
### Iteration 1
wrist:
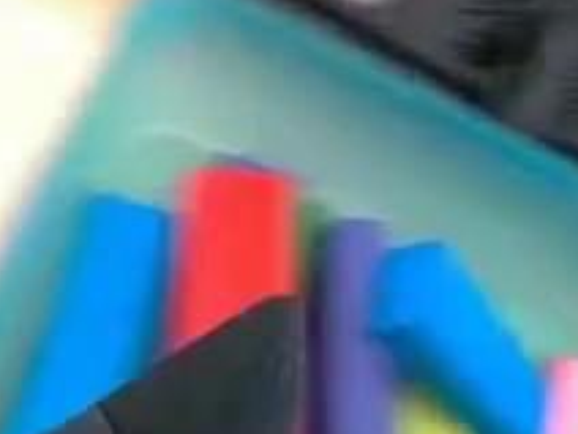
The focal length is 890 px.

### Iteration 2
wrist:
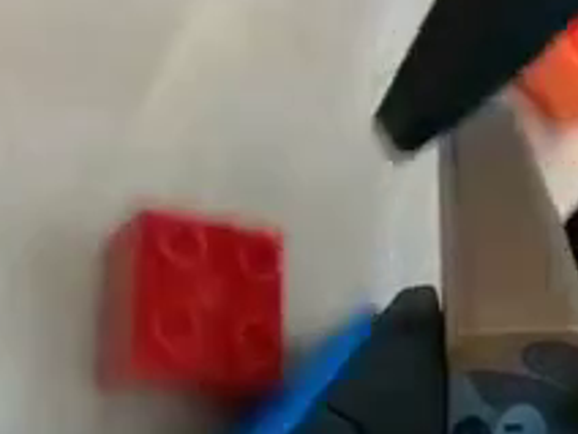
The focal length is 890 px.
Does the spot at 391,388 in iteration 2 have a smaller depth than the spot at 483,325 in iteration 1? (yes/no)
yes
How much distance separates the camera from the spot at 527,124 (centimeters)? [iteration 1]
26.8 centimetres
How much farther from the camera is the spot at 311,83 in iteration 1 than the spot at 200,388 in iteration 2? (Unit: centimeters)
4.2 centimetres
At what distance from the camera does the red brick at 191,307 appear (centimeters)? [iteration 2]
16.8 centimetres
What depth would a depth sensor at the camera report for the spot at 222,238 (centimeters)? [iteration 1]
21.2 centimetres
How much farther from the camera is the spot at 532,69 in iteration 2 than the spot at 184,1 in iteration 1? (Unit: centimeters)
5.1 centimetres
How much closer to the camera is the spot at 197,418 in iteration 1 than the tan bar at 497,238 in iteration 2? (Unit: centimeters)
2.2 centimetres
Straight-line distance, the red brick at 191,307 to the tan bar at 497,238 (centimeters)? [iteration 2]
8.2 centimetres
